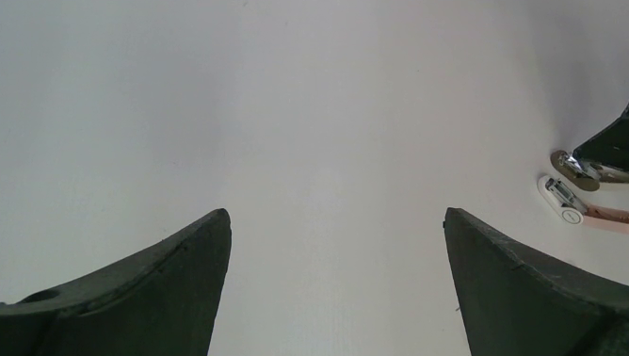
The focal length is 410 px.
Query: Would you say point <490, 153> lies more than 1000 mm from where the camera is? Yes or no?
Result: No
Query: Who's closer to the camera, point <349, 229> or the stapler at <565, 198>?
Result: Point <349, 229>
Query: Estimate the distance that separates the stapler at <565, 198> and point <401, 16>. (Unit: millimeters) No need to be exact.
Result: 294 mm
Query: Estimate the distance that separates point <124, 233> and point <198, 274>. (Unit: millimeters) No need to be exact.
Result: 250 mm
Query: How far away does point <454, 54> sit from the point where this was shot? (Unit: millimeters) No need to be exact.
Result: 496 mm
